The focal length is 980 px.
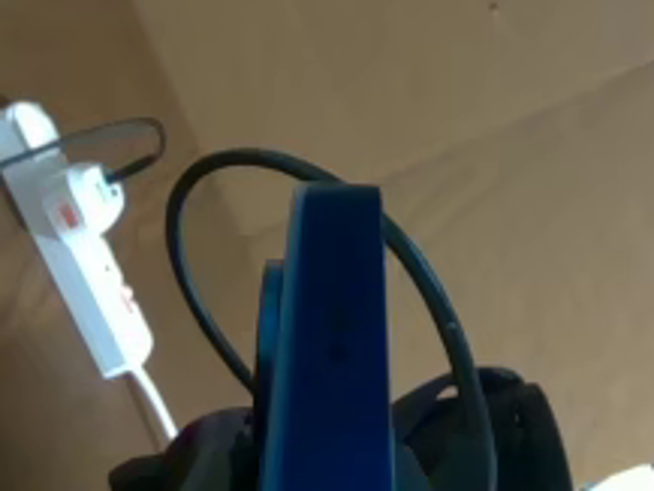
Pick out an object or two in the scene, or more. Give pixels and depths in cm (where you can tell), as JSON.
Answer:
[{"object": "cardboard wall", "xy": [610, 1], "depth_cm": 96.7}, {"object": "phone", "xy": [333, 423]}]

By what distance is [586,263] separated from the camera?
1036mm

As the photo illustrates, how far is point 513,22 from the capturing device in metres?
0.992

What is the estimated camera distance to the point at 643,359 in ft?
3.430

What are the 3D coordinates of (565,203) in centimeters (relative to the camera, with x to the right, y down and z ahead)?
(24.8, -4.6, 102.6)

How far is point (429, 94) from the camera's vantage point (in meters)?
1.029

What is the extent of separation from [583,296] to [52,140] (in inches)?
23.32

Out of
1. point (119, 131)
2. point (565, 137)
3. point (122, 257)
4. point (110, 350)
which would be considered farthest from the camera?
point (565, 137)

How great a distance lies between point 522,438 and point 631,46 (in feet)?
2.492

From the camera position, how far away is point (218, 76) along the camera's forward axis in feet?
3.514

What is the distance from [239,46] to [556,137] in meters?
0.352

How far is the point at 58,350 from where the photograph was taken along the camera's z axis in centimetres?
66.9

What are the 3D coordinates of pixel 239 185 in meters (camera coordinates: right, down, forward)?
(-0.098, -0.069, 1.100)

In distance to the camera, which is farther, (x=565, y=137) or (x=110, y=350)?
(x=565, y=137)

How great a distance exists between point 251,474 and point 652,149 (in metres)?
0.974

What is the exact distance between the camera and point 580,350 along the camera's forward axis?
3.470 ft

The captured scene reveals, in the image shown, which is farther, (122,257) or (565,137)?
(565,137)

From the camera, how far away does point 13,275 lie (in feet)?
2.136
